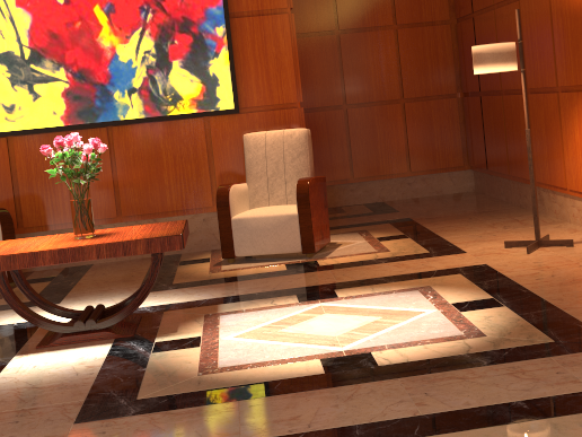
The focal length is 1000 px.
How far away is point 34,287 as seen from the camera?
7.67m

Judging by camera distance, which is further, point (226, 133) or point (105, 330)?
point (226, 133)

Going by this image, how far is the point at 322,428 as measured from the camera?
3669 millimetres

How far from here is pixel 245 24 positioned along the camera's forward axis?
837cm

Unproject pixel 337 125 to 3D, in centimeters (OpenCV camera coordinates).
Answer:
(50, -99, 1069)

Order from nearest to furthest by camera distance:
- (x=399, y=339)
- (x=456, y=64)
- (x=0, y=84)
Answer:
(x=399, y=339)
(x=0, y=84)
(x=456, y=64)

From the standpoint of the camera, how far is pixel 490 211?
905 centimetres

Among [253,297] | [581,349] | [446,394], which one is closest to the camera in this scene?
[446,394]

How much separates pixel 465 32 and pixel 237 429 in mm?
7338

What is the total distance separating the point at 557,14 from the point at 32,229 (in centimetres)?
458

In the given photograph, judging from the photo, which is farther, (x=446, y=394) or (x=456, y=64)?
(x=456, y=64)

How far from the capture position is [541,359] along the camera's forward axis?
13.7 feet

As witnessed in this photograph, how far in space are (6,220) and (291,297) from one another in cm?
271

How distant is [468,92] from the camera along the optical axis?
10450mm

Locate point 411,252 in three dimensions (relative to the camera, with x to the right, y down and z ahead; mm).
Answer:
(880, 247, 7298)

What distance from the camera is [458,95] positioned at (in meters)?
10.8

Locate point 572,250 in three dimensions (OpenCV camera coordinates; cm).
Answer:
(190, 22, 664)

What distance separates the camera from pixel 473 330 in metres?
4.81

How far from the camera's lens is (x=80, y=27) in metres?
8.22

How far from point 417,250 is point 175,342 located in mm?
2599

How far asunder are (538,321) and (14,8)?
5.27 m

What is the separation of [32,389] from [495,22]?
5965 millimetres

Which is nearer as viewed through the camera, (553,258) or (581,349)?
(581,349)
